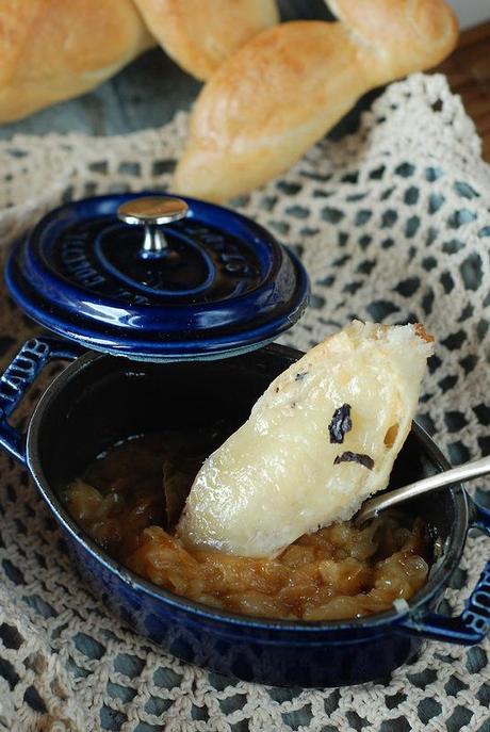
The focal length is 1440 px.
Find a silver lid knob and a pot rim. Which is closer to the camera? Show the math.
Silver lid knob: pixel (152, 220), depth ≈ 41.6 cm
Pot rim: pixel (227, 615), depth ≈ 34.1 cm
Compare the depths: 34.1 < 41.6
Answer: pot rim
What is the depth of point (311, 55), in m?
0.496
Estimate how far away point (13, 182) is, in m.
0.512
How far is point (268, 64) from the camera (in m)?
0.492
